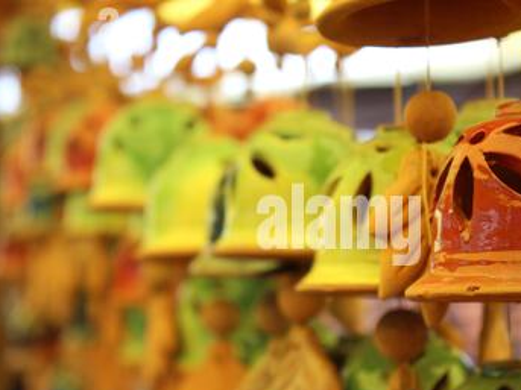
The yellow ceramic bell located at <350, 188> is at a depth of 942 mm.
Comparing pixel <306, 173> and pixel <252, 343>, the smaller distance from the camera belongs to pixel <306, 173>.
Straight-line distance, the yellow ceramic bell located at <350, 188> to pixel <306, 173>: 90 mm.
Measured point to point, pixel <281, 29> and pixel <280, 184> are 90 mm apart.
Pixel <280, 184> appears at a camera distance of 1031 mm.
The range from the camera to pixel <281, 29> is 1070 mm.
